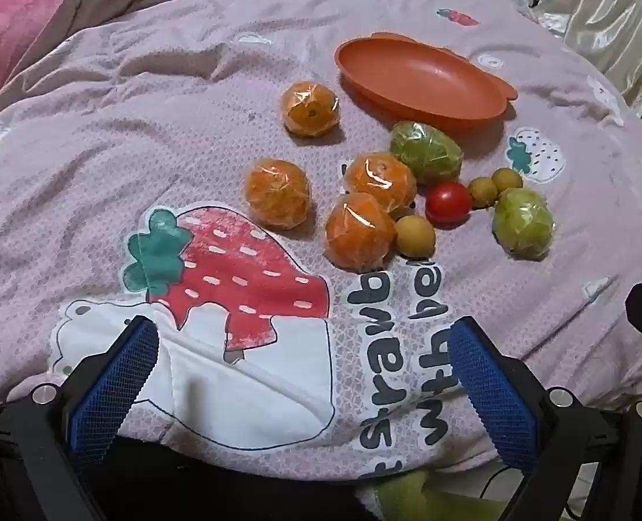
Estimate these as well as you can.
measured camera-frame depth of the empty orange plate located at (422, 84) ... 294 mm
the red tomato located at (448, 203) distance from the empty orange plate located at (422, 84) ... 147 mm
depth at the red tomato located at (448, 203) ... 218 mm
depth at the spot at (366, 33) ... 331 mm
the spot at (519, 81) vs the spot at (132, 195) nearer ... The spot at (132, 195)
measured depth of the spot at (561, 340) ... 193 mm
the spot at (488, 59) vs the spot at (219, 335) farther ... The spot at (488, 59)
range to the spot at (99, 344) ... 141 mm
